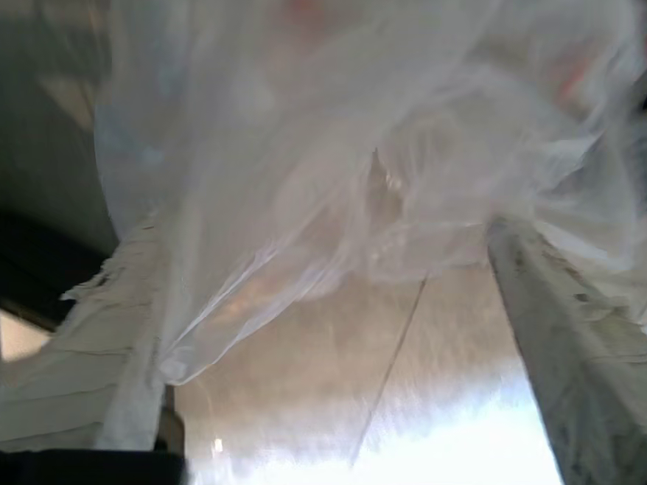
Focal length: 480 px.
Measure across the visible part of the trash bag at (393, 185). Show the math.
True span: about 64.4 cm
Endpoints: (103, 185), (630, 185)
Span in pixels = 630 - 103 = 527 px
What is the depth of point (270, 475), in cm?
86.9
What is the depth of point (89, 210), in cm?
55.4
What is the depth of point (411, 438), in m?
0.87
